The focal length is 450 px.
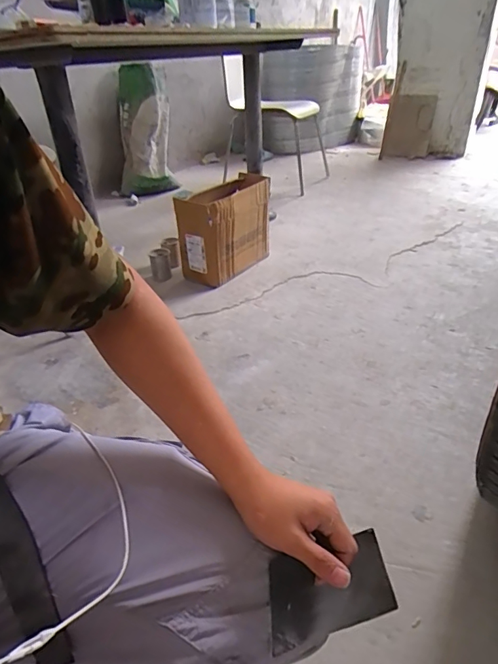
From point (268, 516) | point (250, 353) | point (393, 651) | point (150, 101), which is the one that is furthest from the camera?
point (150, 101)

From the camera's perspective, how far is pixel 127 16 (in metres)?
1.04

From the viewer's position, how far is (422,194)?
2133mm

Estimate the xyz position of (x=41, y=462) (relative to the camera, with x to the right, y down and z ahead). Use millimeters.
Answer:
(-206, 130, 442)

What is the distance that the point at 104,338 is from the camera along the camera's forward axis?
17.14 inches

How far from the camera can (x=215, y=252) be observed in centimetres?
143.4

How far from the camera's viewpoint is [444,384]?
1051 millimetres

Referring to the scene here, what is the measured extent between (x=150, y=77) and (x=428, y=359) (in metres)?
1.96

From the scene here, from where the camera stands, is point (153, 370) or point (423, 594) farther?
point (423, 594)

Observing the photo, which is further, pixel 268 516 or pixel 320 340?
pixel 320 340

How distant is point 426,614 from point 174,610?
16.82 inches

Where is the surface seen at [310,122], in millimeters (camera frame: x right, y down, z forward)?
(361, -1226, 2604)

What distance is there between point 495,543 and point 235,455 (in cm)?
53.9

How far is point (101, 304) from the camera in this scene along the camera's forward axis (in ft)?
1.18

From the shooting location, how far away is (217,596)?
0.40 metres

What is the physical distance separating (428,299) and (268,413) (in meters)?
0.70

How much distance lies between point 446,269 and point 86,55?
1.25 meters

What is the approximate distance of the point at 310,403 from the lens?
1007 millimetres

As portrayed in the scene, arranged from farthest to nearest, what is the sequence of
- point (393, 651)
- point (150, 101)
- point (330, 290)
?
point (150, 101), point (330, 290), point (393, 651)

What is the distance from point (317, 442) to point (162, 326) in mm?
574

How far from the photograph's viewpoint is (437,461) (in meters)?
0.85

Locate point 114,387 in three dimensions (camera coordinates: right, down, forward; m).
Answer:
(-0.326, 0.136, 1.085)
